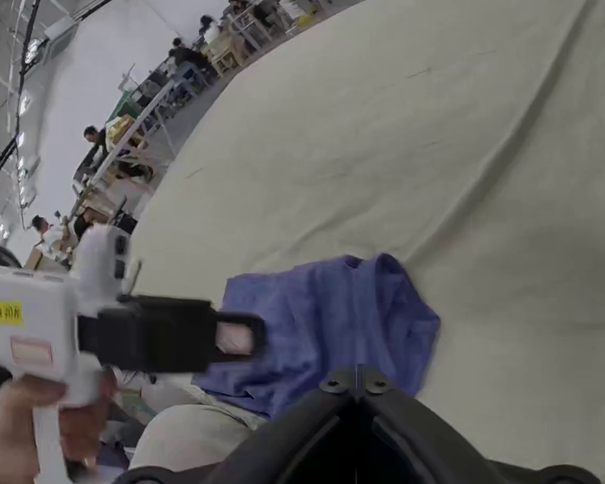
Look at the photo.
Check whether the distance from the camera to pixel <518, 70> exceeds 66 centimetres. No.
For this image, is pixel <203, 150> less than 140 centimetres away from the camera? Yes.
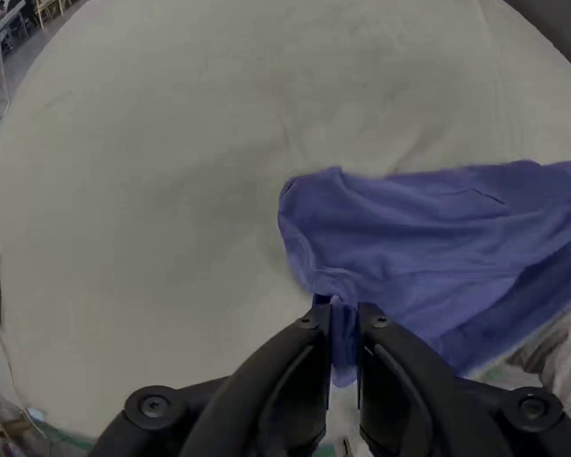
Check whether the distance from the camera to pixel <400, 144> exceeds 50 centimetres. No.
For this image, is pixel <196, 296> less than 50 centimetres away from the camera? Yes.
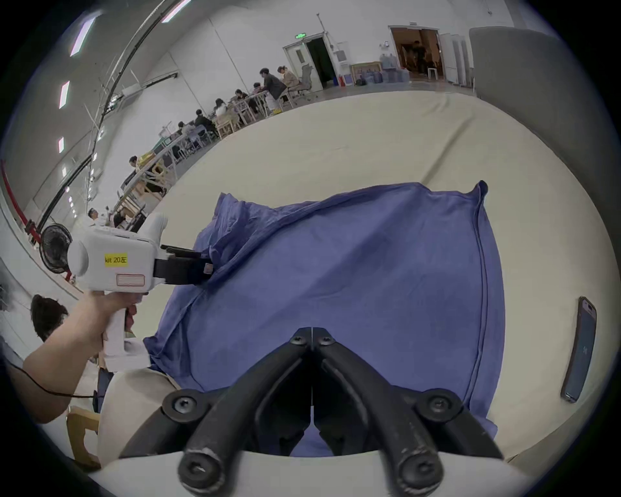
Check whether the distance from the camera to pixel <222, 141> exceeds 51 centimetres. Yes.
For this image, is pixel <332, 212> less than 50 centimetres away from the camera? Yes.
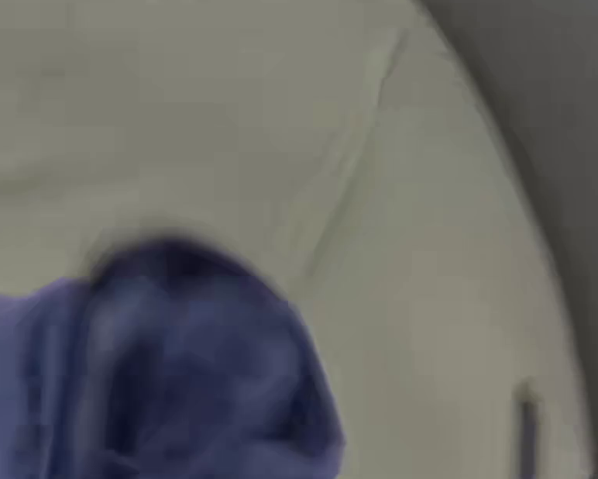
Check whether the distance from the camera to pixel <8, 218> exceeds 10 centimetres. Yes.
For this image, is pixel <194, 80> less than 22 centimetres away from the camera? No.
